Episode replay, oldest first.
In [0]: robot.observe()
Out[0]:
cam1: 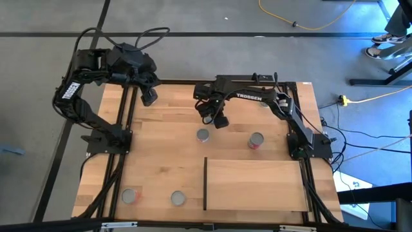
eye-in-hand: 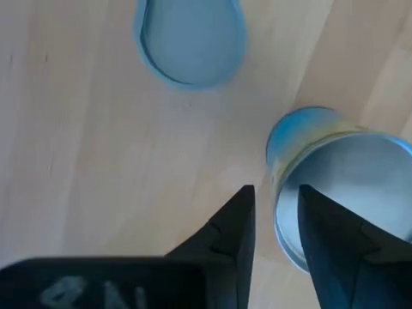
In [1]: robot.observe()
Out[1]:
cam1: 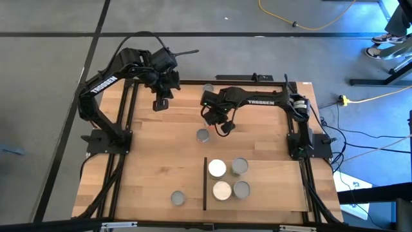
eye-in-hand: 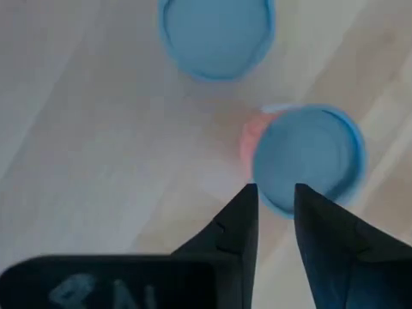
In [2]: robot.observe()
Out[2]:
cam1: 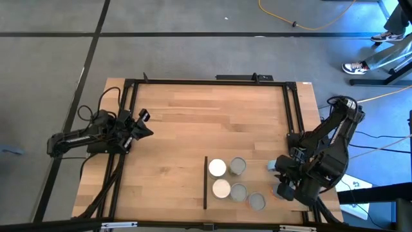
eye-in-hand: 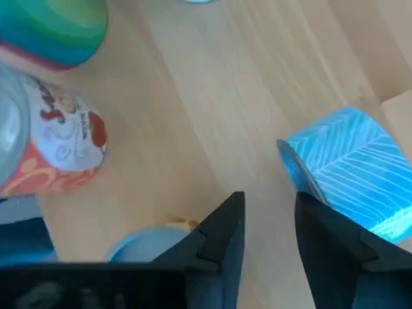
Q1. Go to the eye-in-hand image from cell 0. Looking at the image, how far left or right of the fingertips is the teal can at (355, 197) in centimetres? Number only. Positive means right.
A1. +3.7

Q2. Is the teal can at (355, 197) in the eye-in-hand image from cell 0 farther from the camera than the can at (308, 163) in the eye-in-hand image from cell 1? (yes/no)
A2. no

